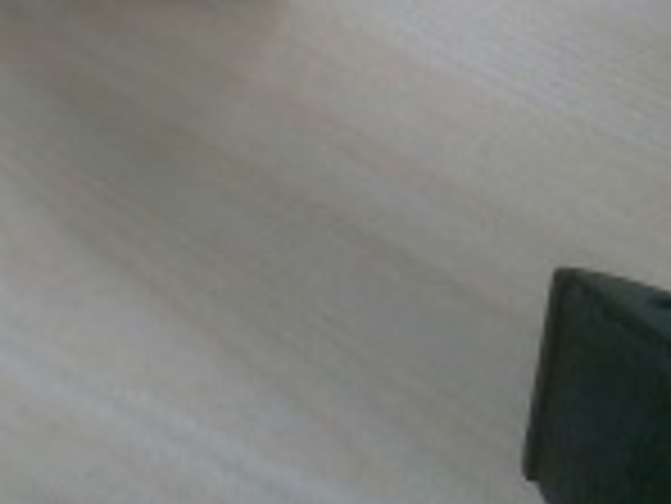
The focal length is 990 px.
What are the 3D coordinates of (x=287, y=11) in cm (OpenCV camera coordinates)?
(-0.9, -4.5, 18.8)

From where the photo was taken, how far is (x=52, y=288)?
0.500 ft

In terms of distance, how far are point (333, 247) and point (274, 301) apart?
0.014m

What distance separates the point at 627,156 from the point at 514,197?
2.1 cm

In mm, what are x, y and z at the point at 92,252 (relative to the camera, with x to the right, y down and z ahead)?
(-39, 0, 157)

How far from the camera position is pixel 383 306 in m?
0.161

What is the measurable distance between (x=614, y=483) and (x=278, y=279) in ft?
0.250

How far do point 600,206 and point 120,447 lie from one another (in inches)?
3.48

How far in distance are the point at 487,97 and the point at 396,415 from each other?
2.45 inches

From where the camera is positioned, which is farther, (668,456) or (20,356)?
(20,356)

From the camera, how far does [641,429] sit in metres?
0.089

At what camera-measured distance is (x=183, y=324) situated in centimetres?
15.4

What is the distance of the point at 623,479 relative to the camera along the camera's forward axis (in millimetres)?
92

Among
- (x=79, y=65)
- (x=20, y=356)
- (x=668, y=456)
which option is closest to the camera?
(x=668, y=456)

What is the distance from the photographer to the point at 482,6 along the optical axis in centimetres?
19.4

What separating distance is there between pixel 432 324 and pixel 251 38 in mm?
63

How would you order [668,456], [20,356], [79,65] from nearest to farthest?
[668,456]
[20,356]
[79,65]

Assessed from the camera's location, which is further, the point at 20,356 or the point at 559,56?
the point at 559,56

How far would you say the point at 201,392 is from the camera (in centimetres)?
14.9

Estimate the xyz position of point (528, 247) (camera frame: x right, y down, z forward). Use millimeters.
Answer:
(30, -1, 171)

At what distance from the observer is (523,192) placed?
175 millimetres

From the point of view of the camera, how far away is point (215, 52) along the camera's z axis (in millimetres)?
180
